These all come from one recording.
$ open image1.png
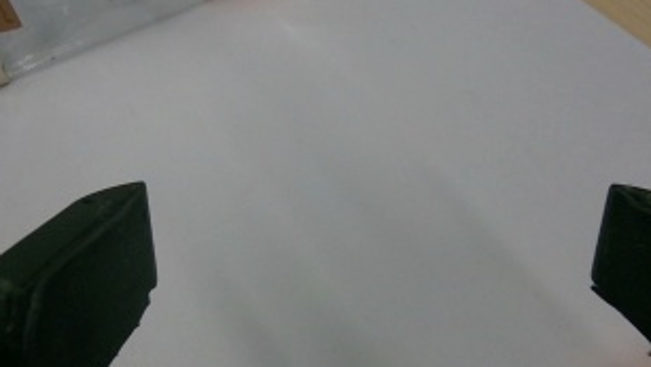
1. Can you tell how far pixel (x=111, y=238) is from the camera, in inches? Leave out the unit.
2.9
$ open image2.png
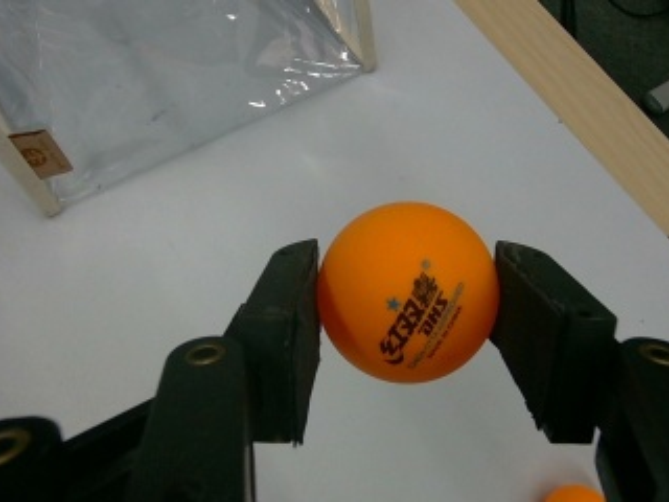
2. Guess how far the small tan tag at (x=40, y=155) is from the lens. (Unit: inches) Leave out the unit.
10.3
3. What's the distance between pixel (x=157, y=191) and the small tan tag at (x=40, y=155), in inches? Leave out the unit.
2.6
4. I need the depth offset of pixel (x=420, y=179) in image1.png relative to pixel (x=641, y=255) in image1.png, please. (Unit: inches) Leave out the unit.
6.3
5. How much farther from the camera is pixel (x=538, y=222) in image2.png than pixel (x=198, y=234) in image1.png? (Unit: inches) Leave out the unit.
3.9
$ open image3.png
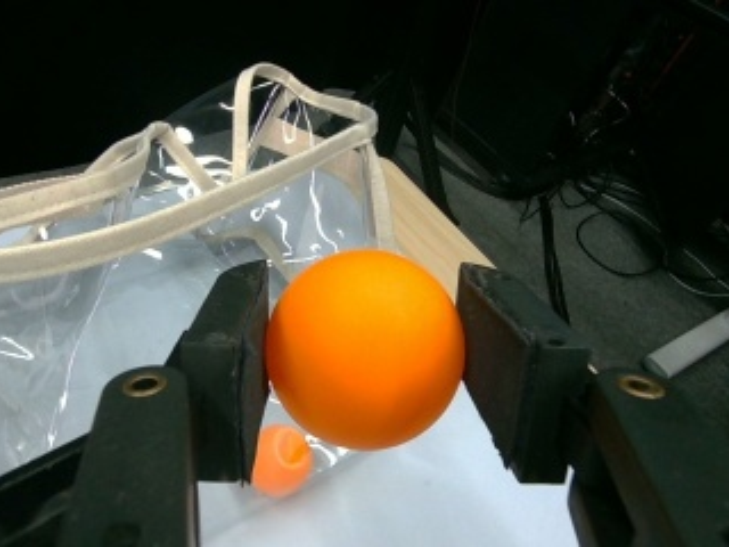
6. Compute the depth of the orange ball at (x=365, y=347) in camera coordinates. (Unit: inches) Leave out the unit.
3.3
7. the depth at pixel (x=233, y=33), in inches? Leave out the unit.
49.1
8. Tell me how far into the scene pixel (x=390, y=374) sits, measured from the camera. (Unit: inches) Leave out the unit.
3.3
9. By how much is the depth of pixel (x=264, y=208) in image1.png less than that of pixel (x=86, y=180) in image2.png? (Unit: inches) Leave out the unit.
3.1
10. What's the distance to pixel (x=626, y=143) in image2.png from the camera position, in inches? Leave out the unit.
14.6
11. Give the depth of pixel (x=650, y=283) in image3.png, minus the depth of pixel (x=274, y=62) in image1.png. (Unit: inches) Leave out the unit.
50.6
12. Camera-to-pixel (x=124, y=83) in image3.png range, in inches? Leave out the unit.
45.3
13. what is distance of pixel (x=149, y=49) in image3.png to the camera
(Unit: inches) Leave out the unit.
44.7
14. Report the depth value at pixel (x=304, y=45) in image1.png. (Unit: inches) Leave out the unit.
11.0
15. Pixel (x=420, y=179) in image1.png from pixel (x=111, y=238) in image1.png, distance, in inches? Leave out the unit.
7.4
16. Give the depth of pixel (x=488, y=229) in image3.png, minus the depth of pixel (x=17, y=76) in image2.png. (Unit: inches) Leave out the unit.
48.9
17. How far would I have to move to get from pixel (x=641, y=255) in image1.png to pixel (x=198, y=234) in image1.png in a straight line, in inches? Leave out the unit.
7.1
